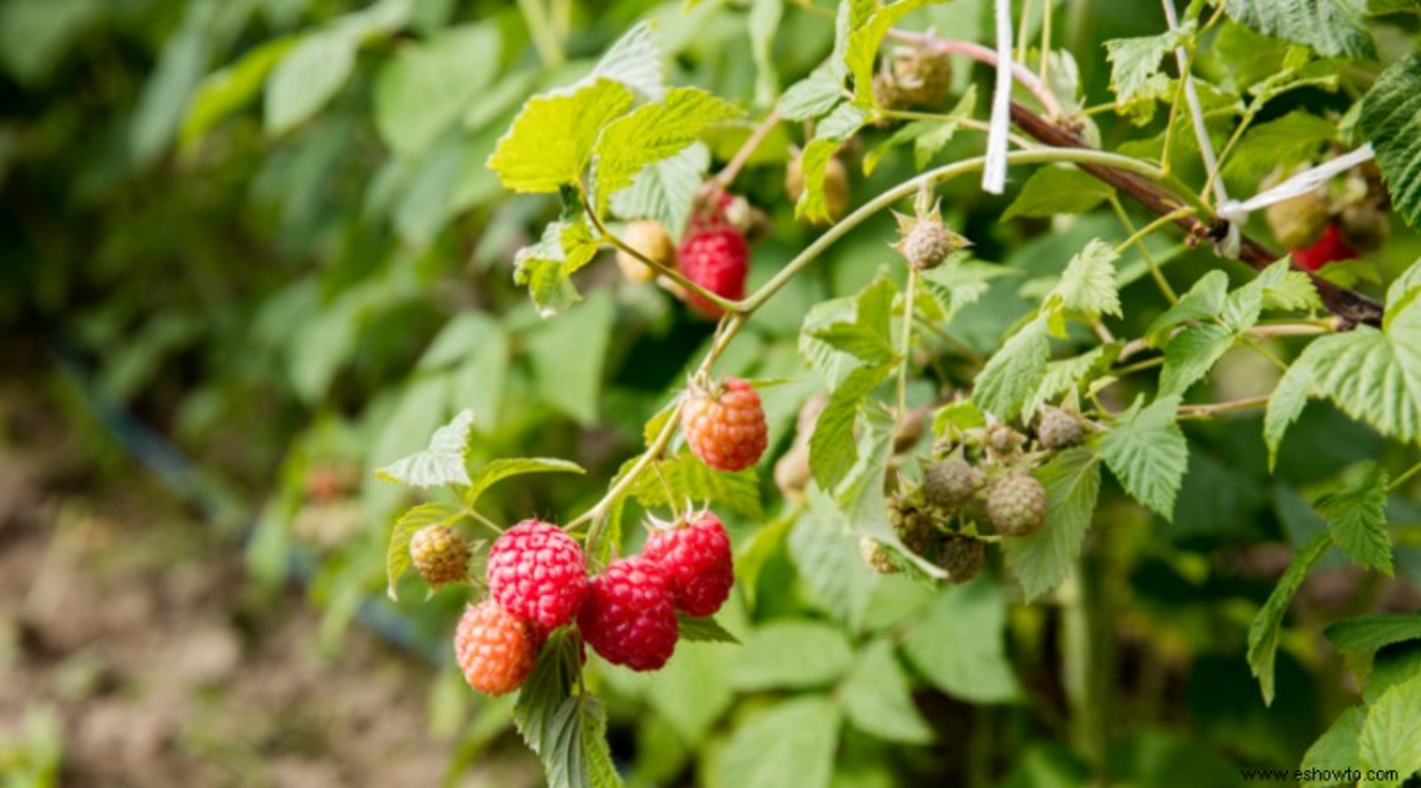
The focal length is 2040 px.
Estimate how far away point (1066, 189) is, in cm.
44.5
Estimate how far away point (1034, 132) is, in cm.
43.8
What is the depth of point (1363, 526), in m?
0.406
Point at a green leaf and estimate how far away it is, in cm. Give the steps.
Position in the image: (1276, 613)
Edges: (1263, 701), (1318, 535)
Apparent span = √((1318 - 1263)² + (701 - 535)²) = 175 px
Real span ≈ 3.6 cm
Depth = focal length × real span / apparent span = 2040 × 3.6 / 175 = 42.0 cm
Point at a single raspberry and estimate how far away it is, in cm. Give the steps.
Position in the image: (631, 614)
Edges: (624, 558), (638, 669)
Apparent span = √((638 - 624)² + (669 - 558)²) = 112 px
Real span ≈ 2.3 cm
Depth = focal length × real span / apparent span = 2040 × 2.3 / 112 = 41.9 cm
